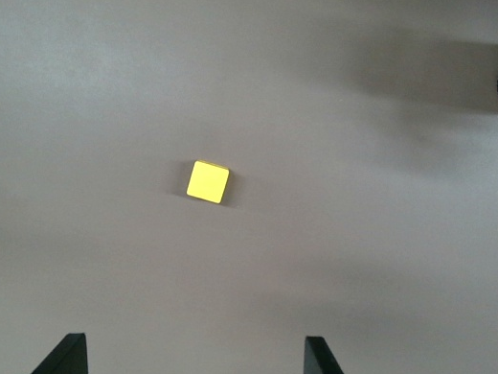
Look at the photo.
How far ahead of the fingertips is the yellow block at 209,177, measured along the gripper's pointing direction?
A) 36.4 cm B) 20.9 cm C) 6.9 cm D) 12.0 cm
A
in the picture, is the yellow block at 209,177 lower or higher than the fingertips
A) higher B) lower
A
